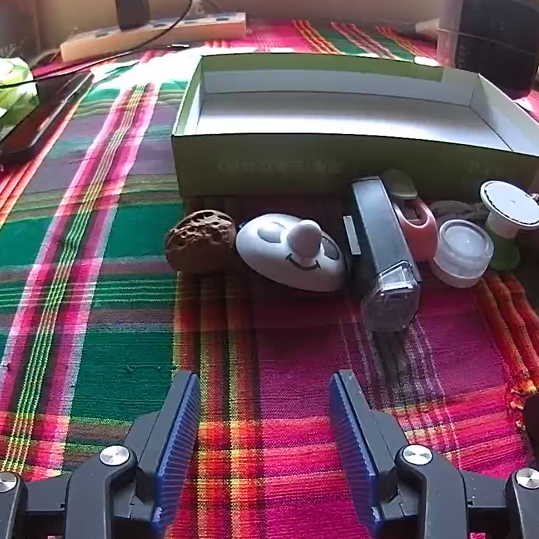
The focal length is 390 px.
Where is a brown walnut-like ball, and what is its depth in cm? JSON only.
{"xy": [201, 241], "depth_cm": 14.3}
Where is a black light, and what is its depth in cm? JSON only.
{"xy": [381, 253], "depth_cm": 13.4}
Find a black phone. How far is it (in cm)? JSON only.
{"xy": [27, 128], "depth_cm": 27.0}
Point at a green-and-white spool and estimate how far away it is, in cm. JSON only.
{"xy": [509, 216], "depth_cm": 14.2}
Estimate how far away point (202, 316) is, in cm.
14.7
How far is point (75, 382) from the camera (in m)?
0.127
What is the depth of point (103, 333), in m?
0.141
